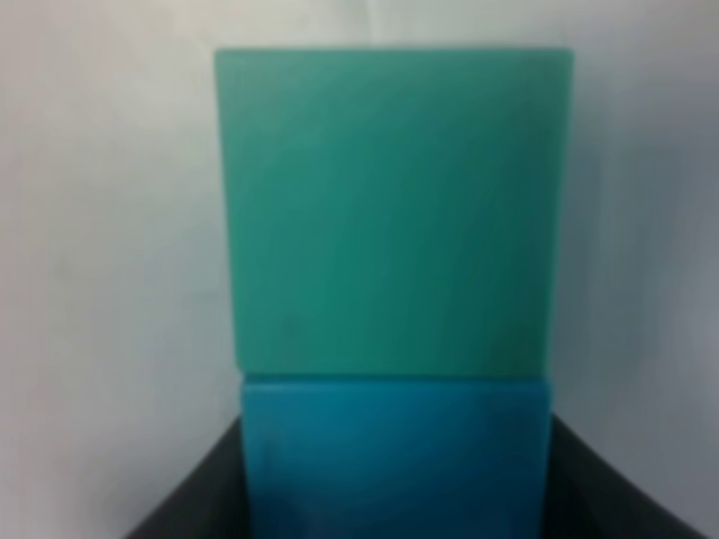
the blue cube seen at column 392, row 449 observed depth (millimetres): 102
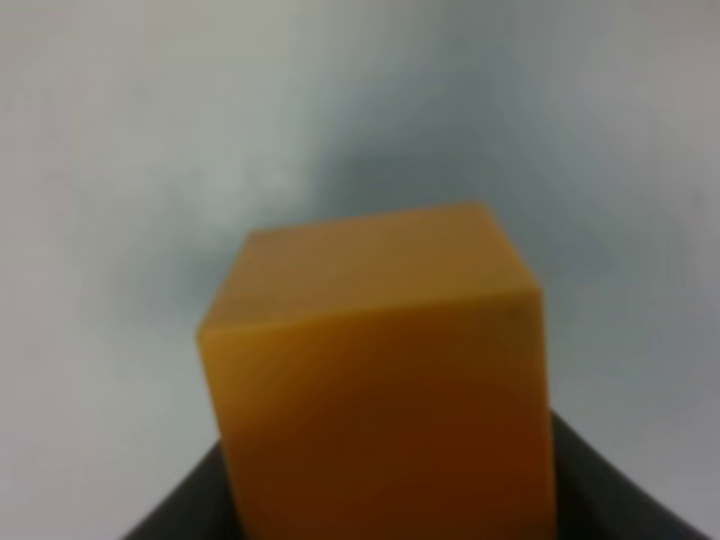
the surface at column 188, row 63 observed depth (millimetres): 174
